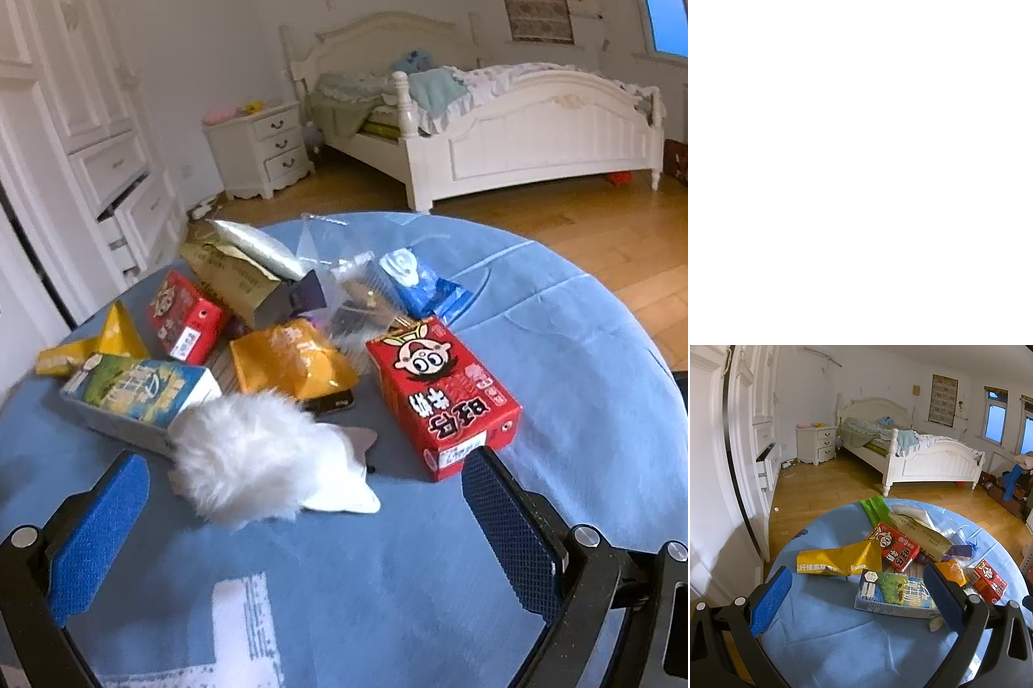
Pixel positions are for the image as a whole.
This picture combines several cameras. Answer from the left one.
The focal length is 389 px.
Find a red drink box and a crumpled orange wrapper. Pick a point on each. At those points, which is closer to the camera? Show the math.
Red drink box: pixel (442, 395), depth ≈ 18.2 cm
Crumpled orange wrapper: pixel (291, 361), depth ≈ 23.2 cm
Depths: 18.2 < 23.2
Answer: red drink box
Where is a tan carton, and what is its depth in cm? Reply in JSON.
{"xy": [235, 282], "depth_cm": 28.6}
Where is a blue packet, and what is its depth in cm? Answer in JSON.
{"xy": [422, 288], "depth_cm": 27.7}
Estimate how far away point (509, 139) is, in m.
1.32
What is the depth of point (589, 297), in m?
0.23
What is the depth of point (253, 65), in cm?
241.0
